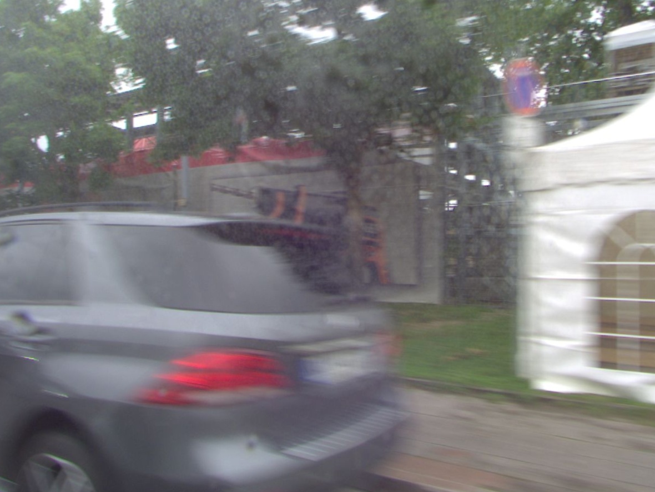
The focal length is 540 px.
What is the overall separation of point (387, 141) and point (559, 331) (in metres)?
5.66

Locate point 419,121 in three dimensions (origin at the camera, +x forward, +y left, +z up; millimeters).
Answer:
(9159, -1562, 2014)

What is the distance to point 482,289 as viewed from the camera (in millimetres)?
10833

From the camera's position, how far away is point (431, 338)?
7806 mm

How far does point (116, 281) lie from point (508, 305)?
9.66 m

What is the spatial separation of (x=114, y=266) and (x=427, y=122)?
8.28 meters

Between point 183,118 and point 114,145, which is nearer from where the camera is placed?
point 183,118

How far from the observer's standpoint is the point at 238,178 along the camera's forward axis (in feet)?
46.8

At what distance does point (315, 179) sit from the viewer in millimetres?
12977

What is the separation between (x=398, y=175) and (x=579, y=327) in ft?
22.8

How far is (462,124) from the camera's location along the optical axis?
29.2 ft

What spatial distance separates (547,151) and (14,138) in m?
11.2

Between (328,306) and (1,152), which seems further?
(1,152)

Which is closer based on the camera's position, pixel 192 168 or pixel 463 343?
pixel 463 343

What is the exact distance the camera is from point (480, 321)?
31.4 feet

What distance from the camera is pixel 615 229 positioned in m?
4.89

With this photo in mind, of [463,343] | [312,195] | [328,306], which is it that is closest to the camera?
[328,306]

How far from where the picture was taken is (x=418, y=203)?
11.5 m

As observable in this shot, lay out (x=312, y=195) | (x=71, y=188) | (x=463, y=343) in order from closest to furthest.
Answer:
(x=463, y=343) → (x=312, y=195) → (x=71, y=188)

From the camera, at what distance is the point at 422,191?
11.5m

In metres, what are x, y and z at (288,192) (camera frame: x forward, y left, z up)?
(13.44, 0.94, 1.28)

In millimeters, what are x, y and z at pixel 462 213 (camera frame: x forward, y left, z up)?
(12542, -3113, 718)

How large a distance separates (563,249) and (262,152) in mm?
9697
